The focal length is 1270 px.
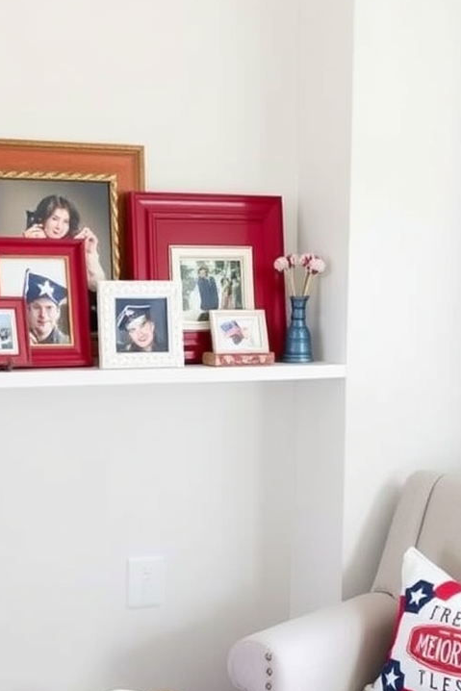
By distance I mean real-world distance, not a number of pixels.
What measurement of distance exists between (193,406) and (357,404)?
15.5 inches

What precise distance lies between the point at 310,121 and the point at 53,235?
0.72 meters

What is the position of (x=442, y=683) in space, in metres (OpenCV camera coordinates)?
(0.43, 0.69, 2.58)

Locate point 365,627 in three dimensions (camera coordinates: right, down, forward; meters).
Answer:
(0.30, 0.62, 2.80)

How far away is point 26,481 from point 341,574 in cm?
79

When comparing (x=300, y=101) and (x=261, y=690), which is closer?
(x=261, y=690)

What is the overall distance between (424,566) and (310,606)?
0.49m

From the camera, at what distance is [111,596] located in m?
3.02

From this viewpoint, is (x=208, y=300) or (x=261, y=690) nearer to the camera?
(x=261, y=690)

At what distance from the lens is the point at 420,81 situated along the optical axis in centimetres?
310

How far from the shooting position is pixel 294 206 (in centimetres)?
321

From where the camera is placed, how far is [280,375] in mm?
2926

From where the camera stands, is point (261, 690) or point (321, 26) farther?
point (321, 26)

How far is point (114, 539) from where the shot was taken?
301 cm

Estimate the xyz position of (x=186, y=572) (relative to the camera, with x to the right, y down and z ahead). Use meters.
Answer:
(-0.11, 0.56, 3.11)

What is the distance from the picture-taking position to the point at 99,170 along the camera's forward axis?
116 inches

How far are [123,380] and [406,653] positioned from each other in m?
0.84

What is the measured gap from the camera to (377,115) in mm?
3042

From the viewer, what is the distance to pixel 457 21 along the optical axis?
3.14m

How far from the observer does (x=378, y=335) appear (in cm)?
308

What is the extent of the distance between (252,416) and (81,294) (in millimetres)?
579
